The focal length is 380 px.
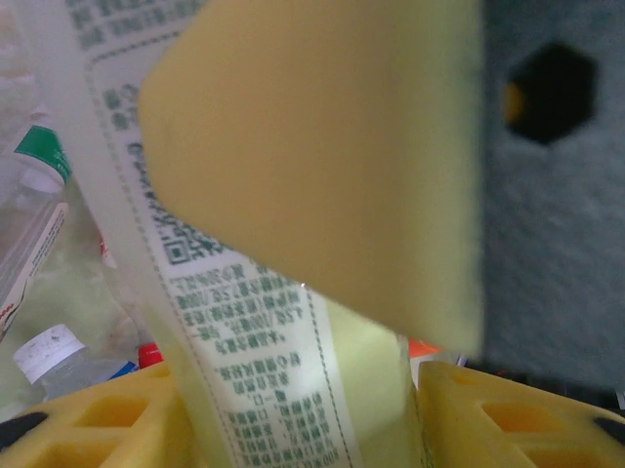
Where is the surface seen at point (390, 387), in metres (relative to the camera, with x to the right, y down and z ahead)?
(0.013, 0.026, 0.063)

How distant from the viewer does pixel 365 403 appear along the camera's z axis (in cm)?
6.2

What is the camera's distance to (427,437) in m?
0.077

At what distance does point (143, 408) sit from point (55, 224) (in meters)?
0.276

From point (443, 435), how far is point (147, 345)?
22.6cm

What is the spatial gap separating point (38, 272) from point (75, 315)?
4.0cm

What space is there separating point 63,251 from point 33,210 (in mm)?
38

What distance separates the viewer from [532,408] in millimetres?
66

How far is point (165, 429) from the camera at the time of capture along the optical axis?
0.199 ft

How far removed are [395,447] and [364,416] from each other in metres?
0.011

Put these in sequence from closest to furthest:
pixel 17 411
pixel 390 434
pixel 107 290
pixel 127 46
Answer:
pixel 127 46 < pixel 390 434 < pixel 17 411 < pixel 107 290

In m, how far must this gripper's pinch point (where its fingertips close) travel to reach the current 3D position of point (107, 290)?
0.246

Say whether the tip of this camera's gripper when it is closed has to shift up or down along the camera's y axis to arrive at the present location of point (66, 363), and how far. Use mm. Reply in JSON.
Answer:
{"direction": "down", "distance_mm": 46}

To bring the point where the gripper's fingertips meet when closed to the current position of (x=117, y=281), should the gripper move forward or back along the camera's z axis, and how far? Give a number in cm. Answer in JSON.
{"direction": "forward", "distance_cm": 19.7}

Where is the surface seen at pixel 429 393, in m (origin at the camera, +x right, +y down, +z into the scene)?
(0.023, 0.032, 0.076)

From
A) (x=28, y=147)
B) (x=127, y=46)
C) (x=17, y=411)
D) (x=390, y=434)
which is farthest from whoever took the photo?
(x=28, y=147)

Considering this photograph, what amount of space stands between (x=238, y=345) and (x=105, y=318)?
0.269 metres

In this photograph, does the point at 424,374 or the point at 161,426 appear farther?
the point at 424,374

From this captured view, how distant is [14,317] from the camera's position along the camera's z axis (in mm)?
252

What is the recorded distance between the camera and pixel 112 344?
10.75 inches

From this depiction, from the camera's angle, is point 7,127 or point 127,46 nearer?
point 127,46

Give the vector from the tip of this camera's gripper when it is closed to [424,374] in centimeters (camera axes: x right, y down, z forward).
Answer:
(2.2, 0.0, -1.5)

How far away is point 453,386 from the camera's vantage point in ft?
0.238

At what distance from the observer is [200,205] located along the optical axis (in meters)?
0.041

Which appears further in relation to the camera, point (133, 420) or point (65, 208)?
point (65, 208)

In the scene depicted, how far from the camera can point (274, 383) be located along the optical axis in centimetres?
5.6

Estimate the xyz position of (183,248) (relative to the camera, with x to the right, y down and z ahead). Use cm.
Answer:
(-1.6, 0.2, 4.9)
